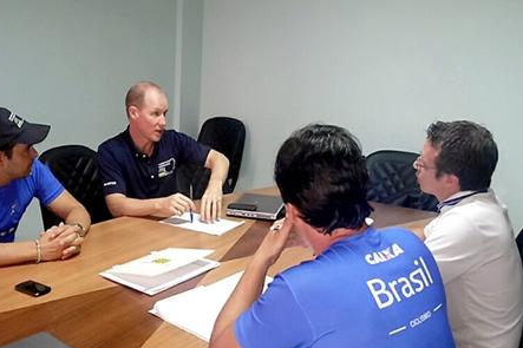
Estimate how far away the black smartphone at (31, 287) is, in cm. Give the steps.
Opposite edges: (17, 284), (48, 293)
Real size parallel to the image plane ≈ 9.3 cm
Size in the image = √((48 - 17)² + (293 - 284)²) = 32 px
Focal length ≈ 520 px
Depth = focal length · real size / size in the image = 520 · 9.3 / 32 = 151.1 cm
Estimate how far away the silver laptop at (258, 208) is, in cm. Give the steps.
Opposite edges: (226, 206), (282, 212)
Real size parallel to the image plane ≈ 25.7 cm
Size in the image = √((282 - 226)² + (212 - 206)²) = 56 px
Depth = focal length · real size / size in the image = 520 · 25.7 / 56 = 238.6 cm
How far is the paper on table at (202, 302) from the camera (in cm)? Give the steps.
Opposite edges: (242, 271), (207, 341)
Real size parallel to the image plane ≈ 21.6 cm
Size in the image = √((242 - 207)² + (341 - 271)²) = 78 px
Depth = focal length · real size / size in the image = 520 · 21.6 / 78 = 144.0 cm
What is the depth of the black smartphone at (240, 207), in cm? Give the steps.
Opposite edges: (227, 205), (257, 208)
Real size parallel to the image plane ≈ 13.4 cm
Size in the image = √((257 - 227)² + (208 - 205)²) = 30 px
Depth = focal length · real size / size in the image = 520 · 13.4 / 30 = 232.3 cm
